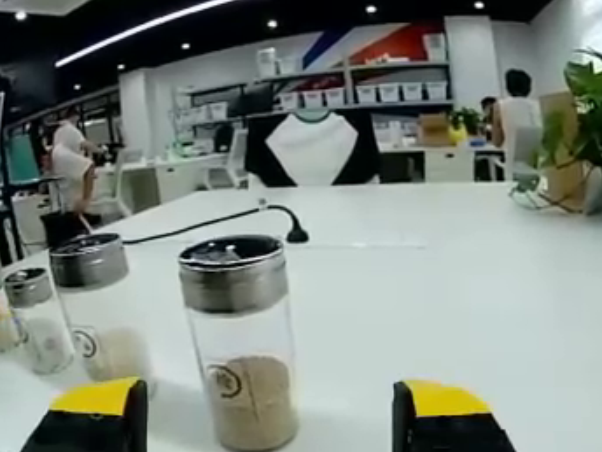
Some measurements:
> Can you tell how far the spot at column 140, row 279 is from the camera?
Relative to the camera, the spot at column 140, row 279 sits at a depth of 48.3 centimetres.
> Checking: how far is the spot at column 438, row 260 from my camera right now?
Seen from the camera, the spot at column 438, row 260 lies at a depth of 47.4 centimetres.
> i need the depth for the spot at column 88, row 407
The distance between the lens and the spot at column 88, row 407 is 7.9 centimetres.
> How far from the camera would you say the spot at column 2, row 235 is?
By my estimate, the spot at column 2, row 235 is 72.2 centimetres from the camera.
